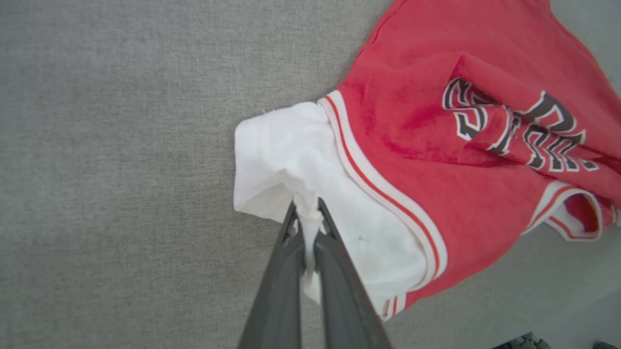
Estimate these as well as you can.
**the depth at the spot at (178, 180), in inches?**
4.8 inches

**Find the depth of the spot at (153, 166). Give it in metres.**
0.121 metres

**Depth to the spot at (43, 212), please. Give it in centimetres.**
10.7 centimetres

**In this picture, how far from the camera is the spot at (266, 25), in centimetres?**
14.5 centimetres

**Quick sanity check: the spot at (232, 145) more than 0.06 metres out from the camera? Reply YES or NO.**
YES

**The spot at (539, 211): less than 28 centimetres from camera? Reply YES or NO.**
YES

